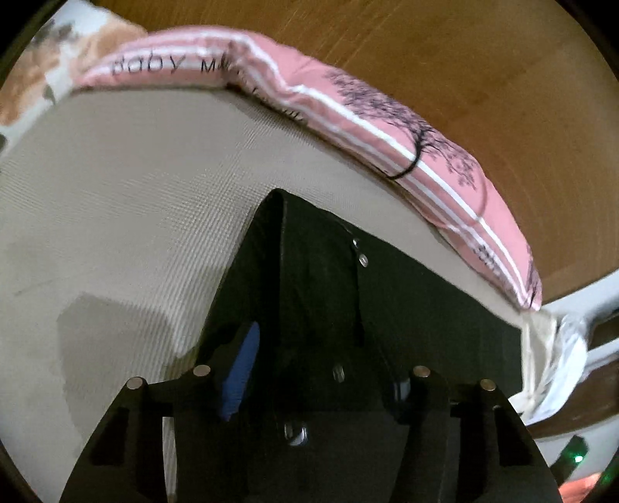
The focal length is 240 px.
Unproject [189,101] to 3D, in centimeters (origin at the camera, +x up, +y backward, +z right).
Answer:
(17.0, -18.9, -12.9)

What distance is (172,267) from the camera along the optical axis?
13.5cm

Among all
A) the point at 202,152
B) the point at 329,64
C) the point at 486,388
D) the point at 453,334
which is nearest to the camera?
the point at 486,388

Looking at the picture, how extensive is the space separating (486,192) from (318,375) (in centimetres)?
35.6

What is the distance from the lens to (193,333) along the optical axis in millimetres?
128

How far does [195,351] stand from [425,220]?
333 mm

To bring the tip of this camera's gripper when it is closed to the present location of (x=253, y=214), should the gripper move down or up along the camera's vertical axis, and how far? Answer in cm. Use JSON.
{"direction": "up", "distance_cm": 7.1}

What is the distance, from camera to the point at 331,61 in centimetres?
30.8

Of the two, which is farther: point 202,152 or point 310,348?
point 202,152

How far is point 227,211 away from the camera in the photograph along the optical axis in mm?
170

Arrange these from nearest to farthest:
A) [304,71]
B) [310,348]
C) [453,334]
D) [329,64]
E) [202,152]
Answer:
[310,348]
[202,152]
[304,71]
[453,334]
[329,64]

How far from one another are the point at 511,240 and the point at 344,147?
0.367 m

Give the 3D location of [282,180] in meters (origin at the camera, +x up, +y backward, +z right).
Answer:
(0.075, -0.210, -0.025)

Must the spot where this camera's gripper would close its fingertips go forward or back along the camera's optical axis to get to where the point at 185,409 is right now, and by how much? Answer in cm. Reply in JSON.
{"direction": "back", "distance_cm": 7.5}

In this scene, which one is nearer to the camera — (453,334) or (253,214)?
(253,214)

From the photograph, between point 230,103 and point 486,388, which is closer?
point 486,388

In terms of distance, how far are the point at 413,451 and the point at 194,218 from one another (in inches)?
6.93

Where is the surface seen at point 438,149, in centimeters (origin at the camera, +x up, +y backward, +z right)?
(14.7, -25.5, 16.8)

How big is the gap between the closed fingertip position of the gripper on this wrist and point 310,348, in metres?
0.028

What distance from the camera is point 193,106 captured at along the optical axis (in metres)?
0.189

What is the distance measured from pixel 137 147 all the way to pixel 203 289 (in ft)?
0.452

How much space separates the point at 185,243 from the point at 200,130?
119 millimetres

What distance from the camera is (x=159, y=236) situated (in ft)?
0.448

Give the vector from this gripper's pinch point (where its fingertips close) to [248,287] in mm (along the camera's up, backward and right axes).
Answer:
(18, -18, -39)

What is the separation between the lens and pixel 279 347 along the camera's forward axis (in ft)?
0.460

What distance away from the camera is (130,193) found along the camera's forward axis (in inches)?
5.24

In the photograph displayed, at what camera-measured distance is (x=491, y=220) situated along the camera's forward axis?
0.296 metres
